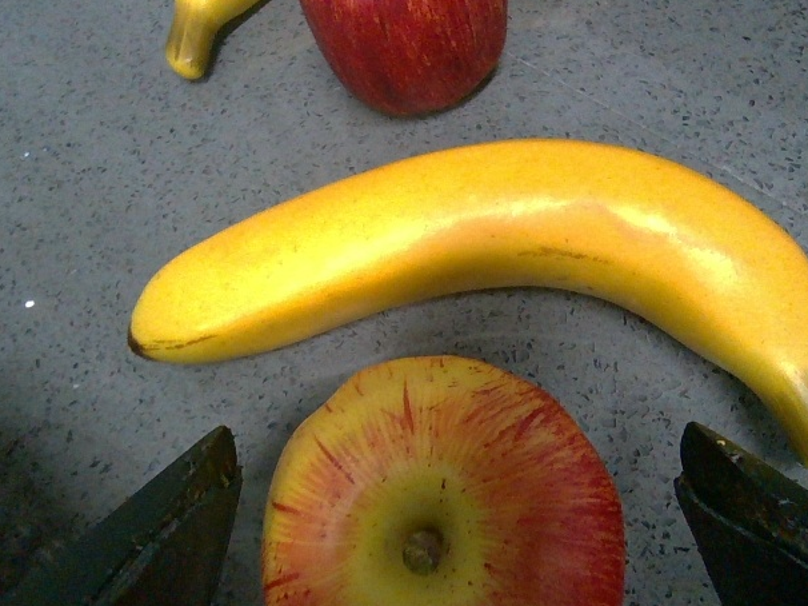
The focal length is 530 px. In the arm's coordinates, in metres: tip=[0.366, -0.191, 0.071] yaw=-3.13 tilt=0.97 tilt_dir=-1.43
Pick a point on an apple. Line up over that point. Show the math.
Apple: pixel (444, 506)
Where the gripper would land: (445, 432)
Offset right in the image ≈ 0.000 m
Offset up in the image ≈ -0.015 m
Image right, in the arm's axes = (cos(yaw), sin(yaw)) = (cos(-3.13), sin(-3.13)) = (-1.000, -0.012)
Image up, in the arm's axes = (-sin(yaw), cos(yaw)) = (0.012, -1.000)
Move = offset right × image right + offset up × image up = 0.000 × (-1.000, -0.012) + (-0.015) × (0.012, -1.000) = (0.000, 0.015) m
Goal = tip + move = (0.366, -0.191) + (0.000, 0.015) = (0.366, -0.176) m
Distance to move = √(0.000² + 0.015²) = 0.015 m
Lined up before the move (within 0.02 m)? 0.015 < 0.02, so yes
